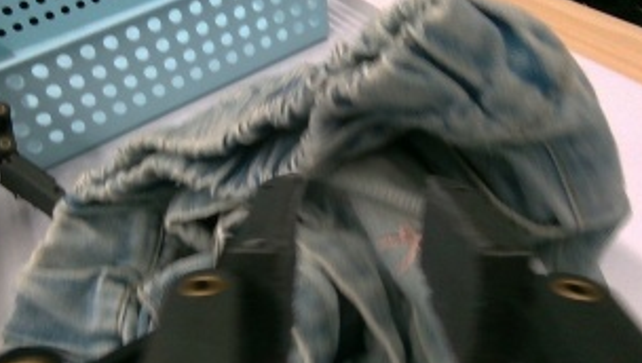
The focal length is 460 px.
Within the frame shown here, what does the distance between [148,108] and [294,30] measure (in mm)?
128

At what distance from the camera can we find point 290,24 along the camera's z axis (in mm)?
355

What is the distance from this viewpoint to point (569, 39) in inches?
15.26

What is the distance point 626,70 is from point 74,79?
1.301 feet

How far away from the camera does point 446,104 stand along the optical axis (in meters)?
0.136

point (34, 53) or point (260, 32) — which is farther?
point (260, 32)

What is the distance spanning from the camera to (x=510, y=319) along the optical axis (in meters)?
0.074

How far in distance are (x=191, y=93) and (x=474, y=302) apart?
309 mm

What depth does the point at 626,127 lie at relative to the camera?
0.930ft

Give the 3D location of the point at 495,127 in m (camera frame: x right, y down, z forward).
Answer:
(0.053, -0.017, 0.141)

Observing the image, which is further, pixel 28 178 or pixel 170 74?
pixel 170 74

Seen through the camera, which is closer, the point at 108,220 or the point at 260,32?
the point at 108,220

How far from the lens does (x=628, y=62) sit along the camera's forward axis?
35.9cm

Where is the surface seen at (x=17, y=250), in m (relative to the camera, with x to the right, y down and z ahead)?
(-0.185, 0.042, 0.276)

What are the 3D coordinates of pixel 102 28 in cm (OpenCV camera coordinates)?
(-13.4, -9.4, 27.8)

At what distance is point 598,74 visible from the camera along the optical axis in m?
0.320

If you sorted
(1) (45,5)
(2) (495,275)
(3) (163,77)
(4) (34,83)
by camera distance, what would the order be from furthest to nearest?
(1) (45,5) > (3) (163,77) > (4) (34,83) > (2) (495,275)

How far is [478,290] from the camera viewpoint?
0.073 m

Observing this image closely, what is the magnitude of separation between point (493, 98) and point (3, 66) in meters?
0.269

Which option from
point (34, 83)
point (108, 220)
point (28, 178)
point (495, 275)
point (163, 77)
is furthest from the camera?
point (163, 77)

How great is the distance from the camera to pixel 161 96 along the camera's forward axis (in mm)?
331

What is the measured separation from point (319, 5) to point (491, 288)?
0.329 m

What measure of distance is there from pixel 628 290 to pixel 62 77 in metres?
0.333
